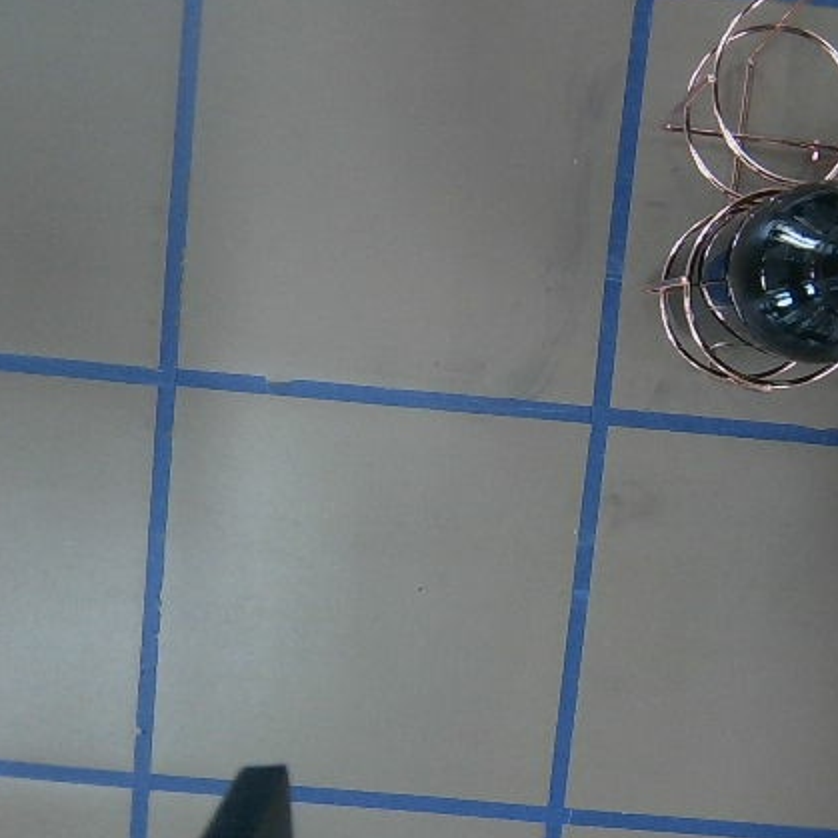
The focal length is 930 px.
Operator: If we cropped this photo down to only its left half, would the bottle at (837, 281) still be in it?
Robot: no
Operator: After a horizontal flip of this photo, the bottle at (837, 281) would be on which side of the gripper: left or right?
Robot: left
